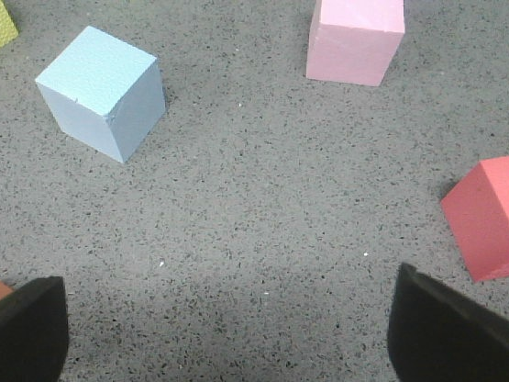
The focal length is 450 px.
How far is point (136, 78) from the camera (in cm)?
30.6
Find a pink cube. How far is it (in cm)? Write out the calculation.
Pixel: (357, 34)
Endpoints: (309, 42), (399, 42)
Apparent size = 399 - 309 = 90 px
Real size ~ 6.7 cm
Distance from the camera = focal length * real size / apparent size = 450 * 6.7 / 90 = 33.5 cm
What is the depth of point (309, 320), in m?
0.294
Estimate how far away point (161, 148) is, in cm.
35.3
